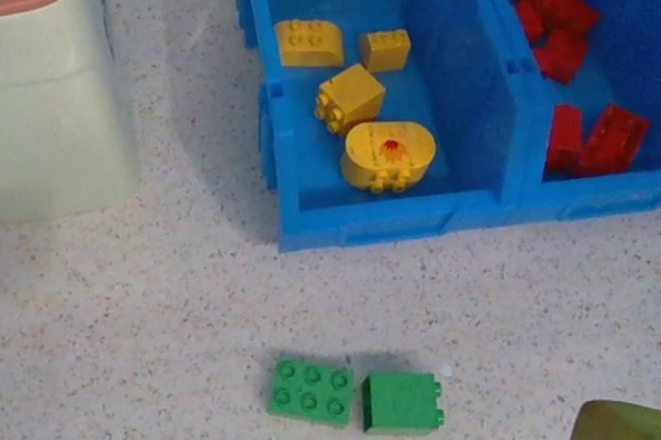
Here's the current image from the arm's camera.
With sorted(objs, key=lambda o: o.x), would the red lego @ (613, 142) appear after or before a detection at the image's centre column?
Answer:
after
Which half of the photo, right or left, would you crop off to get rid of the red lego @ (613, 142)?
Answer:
right
